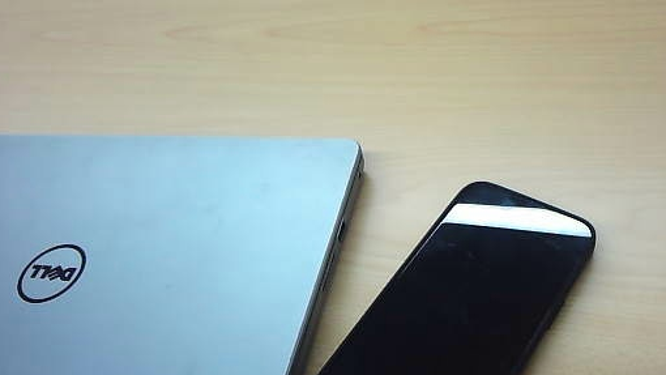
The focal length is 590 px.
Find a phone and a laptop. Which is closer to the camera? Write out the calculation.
Phone: pixel (432, 358), depth ≈ 27.9 cm
Laptop: pixel (148, 271), depth ≈ 33.2 cm
Comparison: 27.9 < 33.2
Closer to the camera: phone
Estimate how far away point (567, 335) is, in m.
0.286
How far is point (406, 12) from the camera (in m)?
0.502
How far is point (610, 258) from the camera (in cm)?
31.0
